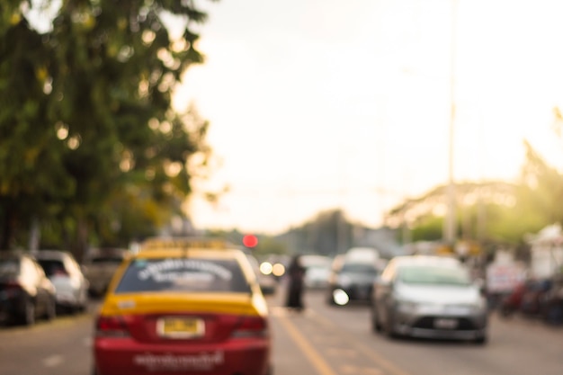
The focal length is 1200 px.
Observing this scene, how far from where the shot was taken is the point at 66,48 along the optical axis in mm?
14453

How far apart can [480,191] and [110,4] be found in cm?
5532

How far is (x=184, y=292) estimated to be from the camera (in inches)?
429

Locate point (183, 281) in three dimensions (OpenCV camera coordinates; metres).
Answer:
(-0.91, 0.87, 11.12)

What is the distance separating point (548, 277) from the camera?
33.6 m

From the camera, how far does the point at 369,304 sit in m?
40.3

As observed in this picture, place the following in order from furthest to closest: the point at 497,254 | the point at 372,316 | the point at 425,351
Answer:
1. the point at 497,254
2. the point at 372,316
3. the point at 425,351

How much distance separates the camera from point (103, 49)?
49.9 feet

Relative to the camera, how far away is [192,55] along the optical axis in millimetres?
14289

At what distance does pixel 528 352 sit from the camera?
20.2 metres

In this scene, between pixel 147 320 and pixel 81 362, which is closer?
pixel 147 320

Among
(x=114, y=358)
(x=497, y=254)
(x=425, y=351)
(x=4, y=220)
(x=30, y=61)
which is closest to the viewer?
(x=114, y=358)

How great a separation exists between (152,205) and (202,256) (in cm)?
4198

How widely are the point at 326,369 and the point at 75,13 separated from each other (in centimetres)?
553

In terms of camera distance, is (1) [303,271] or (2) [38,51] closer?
(2) [38,51]

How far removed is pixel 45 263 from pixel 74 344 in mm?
10874

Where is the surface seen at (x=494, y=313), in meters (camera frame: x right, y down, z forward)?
(6.66, 3.94, 37.59)

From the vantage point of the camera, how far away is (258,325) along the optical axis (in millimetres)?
10680

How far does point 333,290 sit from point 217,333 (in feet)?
96.7

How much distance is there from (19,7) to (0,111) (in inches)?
60.7

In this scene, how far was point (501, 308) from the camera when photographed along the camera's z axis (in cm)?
3497

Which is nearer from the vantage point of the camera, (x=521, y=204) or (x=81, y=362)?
(x=81, y=362)

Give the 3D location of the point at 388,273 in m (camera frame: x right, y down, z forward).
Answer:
(2.13, 1.72, 23.94)
